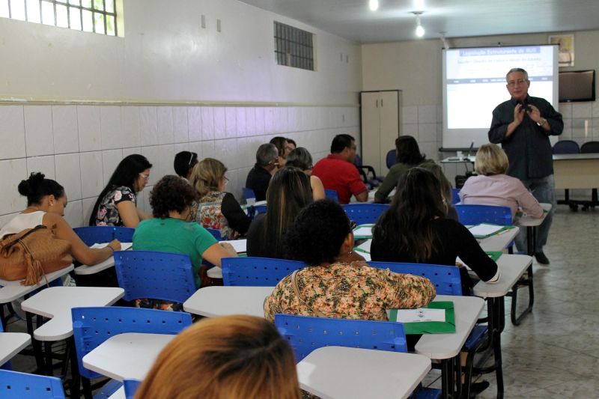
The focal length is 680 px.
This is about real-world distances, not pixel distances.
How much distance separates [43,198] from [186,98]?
2.80 meters

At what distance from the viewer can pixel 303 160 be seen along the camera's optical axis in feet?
19.3

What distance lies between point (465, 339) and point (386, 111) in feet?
34.3

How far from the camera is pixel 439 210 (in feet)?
10.3

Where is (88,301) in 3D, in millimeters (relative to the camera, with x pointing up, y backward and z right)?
(-446, -2957, -923)

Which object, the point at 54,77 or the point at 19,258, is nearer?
the point at 19,258

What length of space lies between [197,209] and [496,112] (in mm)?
3169

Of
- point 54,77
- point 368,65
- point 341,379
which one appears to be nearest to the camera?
point 341,379

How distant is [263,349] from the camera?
794 millimetres

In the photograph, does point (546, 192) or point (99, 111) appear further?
point (546, 192)

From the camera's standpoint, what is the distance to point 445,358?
217 centimetres

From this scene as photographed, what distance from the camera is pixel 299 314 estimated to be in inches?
92.7

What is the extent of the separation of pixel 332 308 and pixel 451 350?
42cm

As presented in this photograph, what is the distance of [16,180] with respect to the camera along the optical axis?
441cm

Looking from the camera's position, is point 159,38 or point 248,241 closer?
point 248,241

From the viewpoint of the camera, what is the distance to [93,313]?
7.80 feet

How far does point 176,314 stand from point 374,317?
68 centimetres

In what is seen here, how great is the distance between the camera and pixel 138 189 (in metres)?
5.09

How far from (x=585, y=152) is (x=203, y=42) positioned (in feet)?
20.7

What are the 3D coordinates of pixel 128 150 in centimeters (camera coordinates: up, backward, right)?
(41, -564, -143)

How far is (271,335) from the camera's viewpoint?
0.82 meters

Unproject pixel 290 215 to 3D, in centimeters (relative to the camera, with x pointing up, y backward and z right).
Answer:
(-8, -346, -5)

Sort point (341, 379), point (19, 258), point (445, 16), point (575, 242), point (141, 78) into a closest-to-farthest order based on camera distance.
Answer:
1. point (341, 379)
2. point (19, 258)
3. point (141, 78)
4. point (575, 242)
5. point (445, 16)
